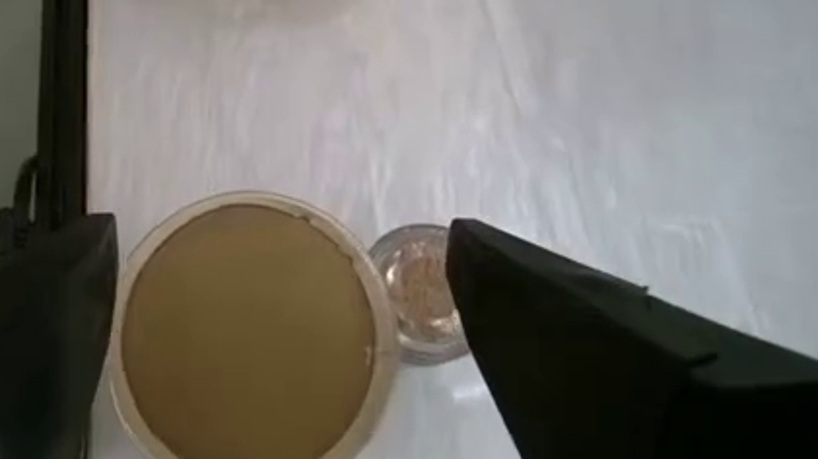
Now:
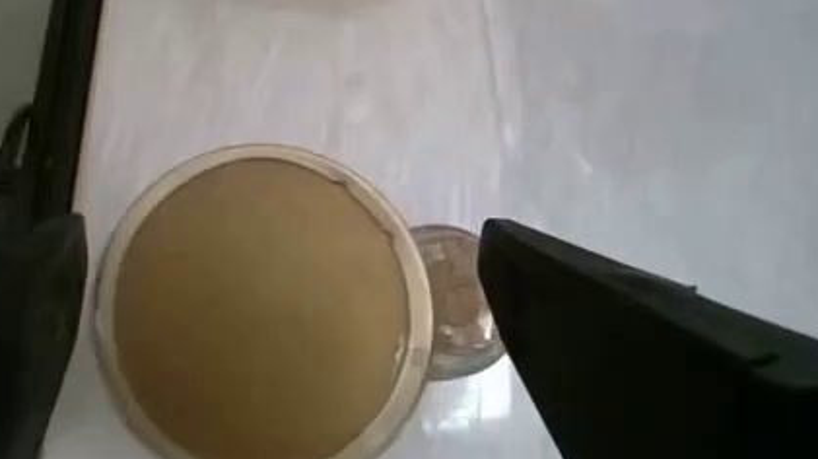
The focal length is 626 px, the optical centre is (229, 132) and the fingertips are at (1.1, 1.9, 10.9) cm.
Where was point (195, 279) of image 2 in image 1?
[190, 318]
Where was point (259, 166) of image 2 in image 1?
[235, 212]
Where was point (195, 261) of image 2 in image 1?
[188, 303]
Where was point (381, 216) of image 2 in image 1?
[341, 242]
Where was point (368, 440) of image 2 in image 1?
[349, 441]
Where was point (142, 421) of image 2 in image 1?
[159, 447]
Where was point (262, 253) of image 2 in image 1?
[244, 290]
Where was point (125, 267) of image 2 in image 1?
[129, 313]
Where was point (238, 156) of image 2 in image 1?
[216, 205]
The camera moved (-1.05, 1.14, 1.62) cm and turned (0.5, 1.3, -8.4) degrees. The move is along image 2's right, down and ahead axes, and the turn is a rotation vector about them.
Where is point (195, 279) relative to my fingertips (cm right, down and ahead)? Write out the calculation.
Same point in image 1: (190, 318)
Lens distortion: small
Corrected for the turn = (190, 318) rotated by (-0.5, -1.3, 8.4) degrees = (148, 316)
Shift in x = 148 - 195 = -47 px
Pixels from centre = 148 - 229 = -81 px
Depth = (focal length * move right - pixels from centre * move ahead) / shift = (626 * (-1.05) - (-81) * 1.62) / (-47) = (-657.3 - (-131.22)) / (-47) = -526.08 / (-47) = 11.2 cm
Right of the camera = (x - centre x) * depth / focal length = (195 - 229) * 11.2 / 626 = -0.6 cm
Down from the camera = (y - centre y) * depth / focal length = (279 - 132) * 11.2 / 626 = 2.6 cm
From the fingertips = (right, down, depth) - fingertips = (-0.6, 2.6, 11.2) - (1.1, 1.9, 10.9) = (-1.7, 0.7, 0.3) cm
If I closed now, would that point be between the fingertips? yes
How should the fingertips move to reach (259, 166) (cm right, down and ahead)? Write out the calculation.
Same point in image 1: (235, 212)
Lens distortion: small
Corrected for the turn = (235, 212) rotated by (-0.5, -1.3, 8.4) degrees = (209, 217)
Shift in y = 217 - 166 = 51 px
Pixels from centre = 217 - 132 = 85 px
Depth = (focal length * move down - pixels from centre * move ahead) / shift = (626 * 1.14 - 85 * 1.62) / 51 = (713.64 - 137.7) / 51 = 575.94 / 51 = 11.3 cm
Right of the camera = (x - centre x) * depth / focal length = (259 - 229) * 11.3 / 626 = 0.5 cm
Down from the camera = (y - centre y) * depth / focal length = (166 - 132) * 11.3 / 626 = 0.6 cm
From the fingertips = (right, down, depth) - fingertips = (0.5, 0.6, 11.3) - (1.1, 1.9, 10.9) = (-0.6, -1.3, 0.4) cm
If I closed now, would that point be between the fingertips? maybe
